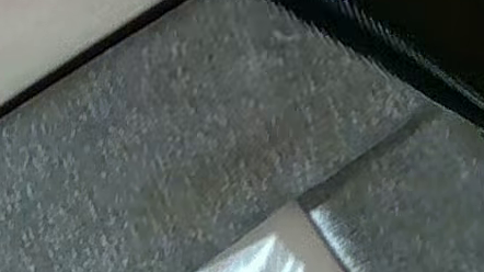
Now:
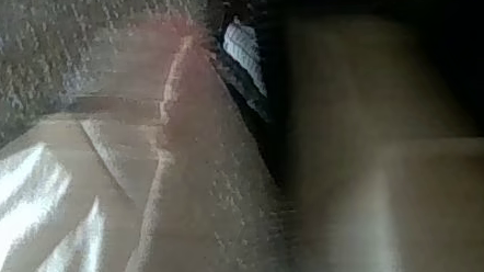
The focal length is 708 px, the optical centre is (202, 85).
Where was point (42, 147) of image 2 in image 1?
[274, 238]
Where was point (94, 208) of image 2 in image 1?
out of view
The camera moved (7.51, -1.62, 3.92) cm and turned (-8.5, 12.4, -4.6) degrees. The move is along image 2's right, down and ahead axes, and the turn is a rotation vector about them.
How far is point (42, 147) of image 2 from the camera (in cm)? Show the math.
In image 1: (274, 238)
Lens distortion: small
With the camera's turn undone = (274, 238) rotated by (8.5, -12.4, 4.6) degrees = (112, 130)
Parallax in x = 112 - 42 = 70 px
Pixels from centre = 112 - 202 = -90 px
Depth = (focal length * move right - pixels from centre * move ahead) / parallax = (708 * 7.51 - (-90) * 3.92) / 70 = (5317.08 - (-352.8)) / 70 = 5669.88 / 70 = 81.0 cm
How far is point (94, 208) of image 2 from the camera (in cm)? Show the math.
In image 1: out of view, so can't triangulate
Estimated depth: about 81.6 cm
